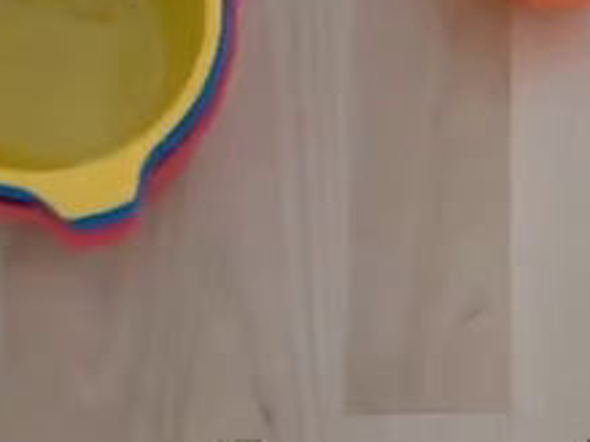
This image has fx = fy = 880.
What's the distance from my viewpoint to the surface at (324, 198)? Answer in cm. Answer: 24.9 cm.
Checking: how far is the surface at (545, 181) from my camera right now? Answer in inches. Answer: 10.2 in.
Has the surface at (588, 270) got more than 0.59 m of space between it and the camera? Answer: No.
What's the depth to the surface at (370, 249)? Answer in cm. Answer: 24.9 cm.
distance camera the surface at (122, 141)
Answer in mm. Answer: 231 mm.
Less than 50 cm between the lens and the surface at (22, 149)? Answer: Yes.
